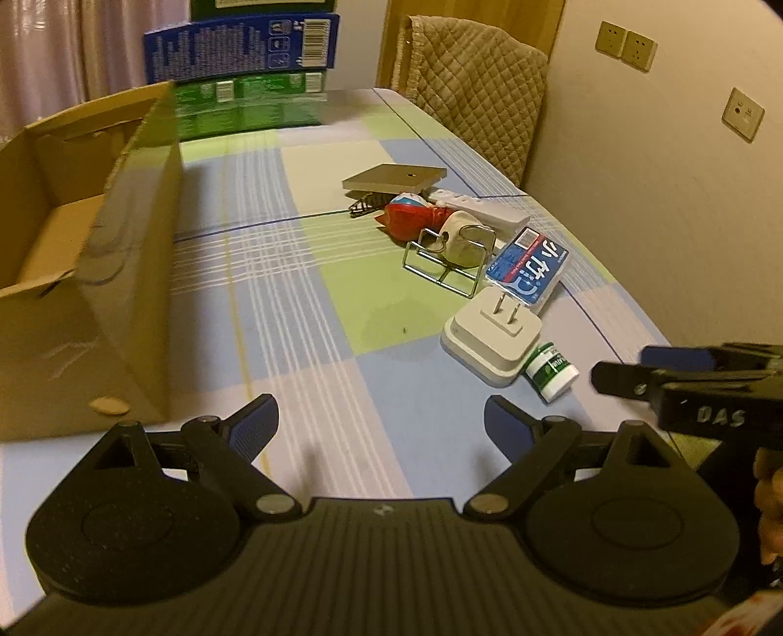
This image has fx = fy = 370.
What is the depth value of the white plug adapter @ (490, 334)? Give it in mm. That's 245 mm.
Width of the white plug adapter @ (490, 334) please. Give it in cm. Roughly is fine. Close to 6 cm.
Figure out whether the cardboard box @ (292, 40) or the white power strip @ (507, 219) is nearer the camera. The white power strip, by the look of it.
